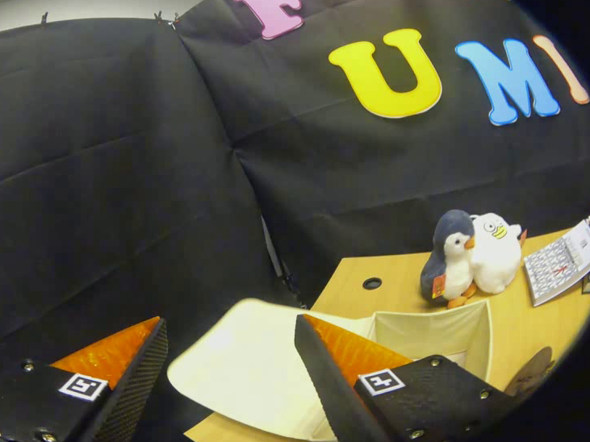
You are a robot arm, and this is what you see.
Question: Please verify whether the lens is less than 44 cm from the spot at pixel [330, 265]. Yes or no?
Answer: no

Question: Can you estimate how far the spot at pixel [342, 281] is from the square coded markers @ [83, 387]? Reply in plain English.
Answer: The straight-line distance between the square coded markers @ [83, 387] and the spot at pixel [342, 281] is 77.6 cm.

Question: The square coded markers @ [83, 387] is how far from the camera? Reply in plain English.
Answer: The distance from the camera to the square coded markers @ [83, 387] is 4.9 cm.

Question: Compare the depth of the spot at pixel [458, 228] and the spot at pixel [426, 189]. Which is farther? Reply in plain English.
Answer: As for the spot at pixel [458, 228] and the spot at pixel [426, 189], the farther away is the spot at pixel [426, 189].

Question: checking depth order, the spot at pixel [342, 281] or the spot at pixel [32, 194] nearer the camera? Reply in plain English.
Answer: Between the spot at pixel [342, 281] and the spot at pixel [32, 194], the one closer to the camera is the spot at pixel [32, 194].

Question: Say the depth of the spot at pixel [172, 28]. Reply in plain English.
Answer: The distance from the camera to the spot at pixel [172, 28] is 75.7 cm.

Question: How far do you reckon the spot at pixel [426, 189] is from the spot at pixel [330, 265]? Reply in plain English.
Answer: The estimated distance from the spot at pixel [330, 265] to the spot at pixel [426, 189] is 49.0 cm.

Question: Distance between the spot at pixel [176, 269] and the spot at pixel [458, 228] please
Reply in plain English.
Answer: In the real scene, the spot at pixel [176, 269] and the spot at pixel [458, 228] are separated by 71.4 cm, point to point.

